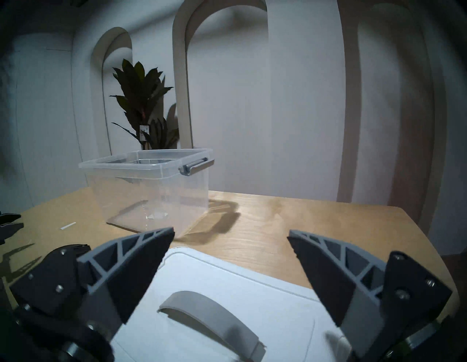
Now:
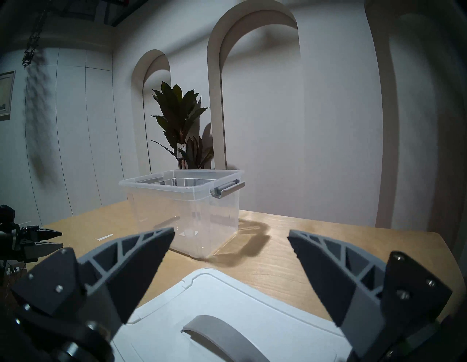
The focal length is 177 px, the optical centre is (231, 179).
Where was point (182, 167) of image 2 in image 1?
[145, 149]
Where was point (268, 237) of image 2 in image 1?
[238, 214]
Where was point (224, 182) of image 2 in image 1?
[192, 160]
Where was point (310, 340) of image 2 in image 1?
[287, 307]
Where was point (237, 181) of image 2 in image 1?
[206, 159]
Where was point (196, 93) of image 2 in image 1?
[159, 72]
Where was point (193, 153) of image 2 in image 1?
[157, 135]
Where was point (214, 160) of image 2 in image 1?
[180, 143]
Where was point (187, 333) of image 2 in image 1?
[164, 312]
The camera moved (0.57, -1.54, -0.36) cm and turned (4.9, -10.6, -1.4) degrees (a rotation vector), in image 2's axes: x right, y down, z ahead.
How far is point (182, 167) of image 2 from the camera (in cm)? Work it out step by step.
Same point in image 1: (145, 149)
Lens distortion: small
Corrected for the turn = (145, 149) rotated by (-4.9, 10.6, 1.4) degrees = (184, 164)
Disparity in y = 164 - 167 = -3 px, too small to triangulate
Depth ~ 166.2 cm
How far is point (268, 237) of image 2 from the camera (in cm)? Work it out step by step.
Same point in image 1: (238, 214)
Lens distortion: small
Corrected for the turn = (238, 214) rotated by (-4.9, 10.6, 1.4) degrees = (271, 232)
Disparity in y = 232 - 237 = -5 px, too small to triangulate
Depth ~ 43.2 cm
